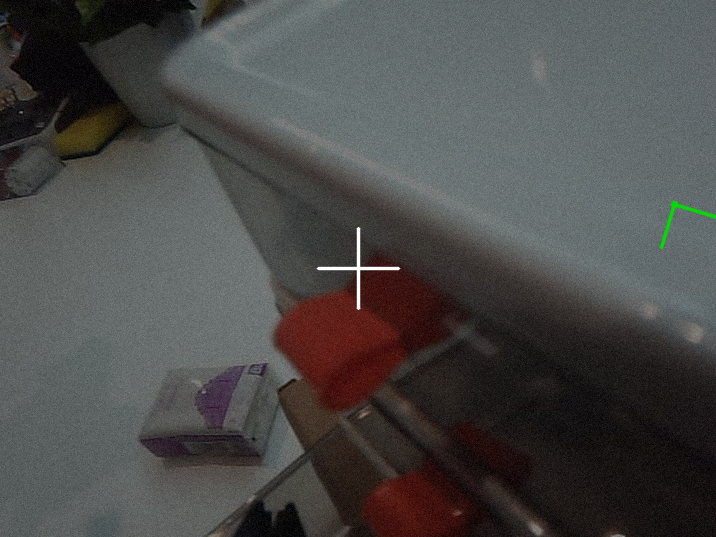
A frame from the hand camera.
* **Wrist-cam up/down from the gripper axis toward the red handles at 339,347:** Up
